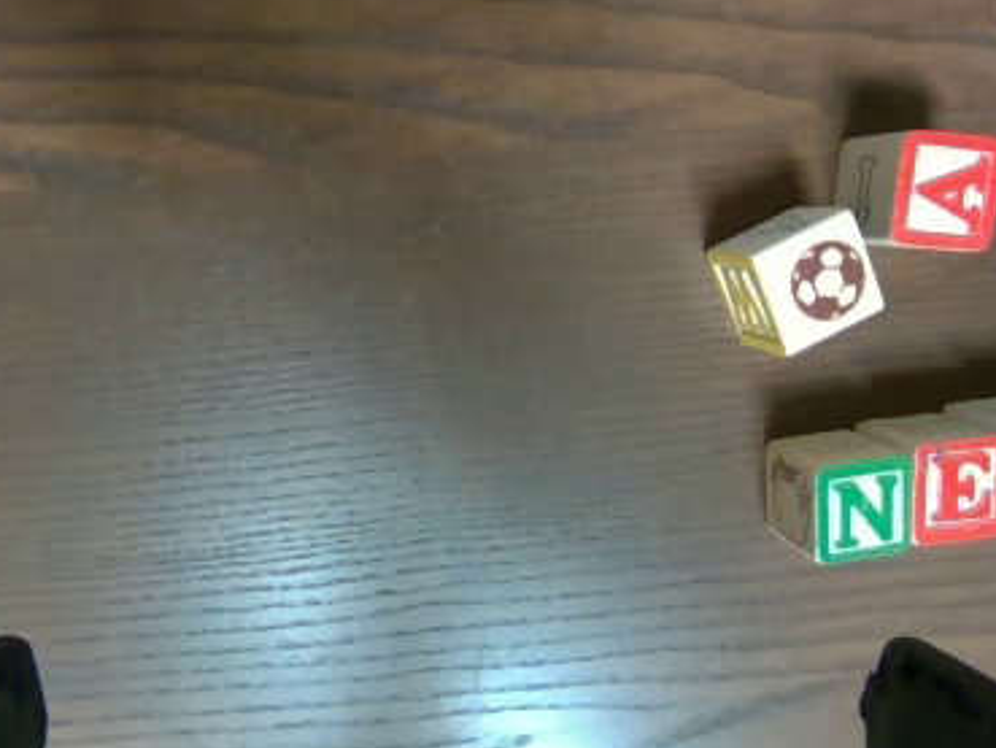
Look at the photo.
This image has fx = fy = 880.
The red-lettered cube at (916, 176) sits 8.0 inches from the gripper's fingertips.
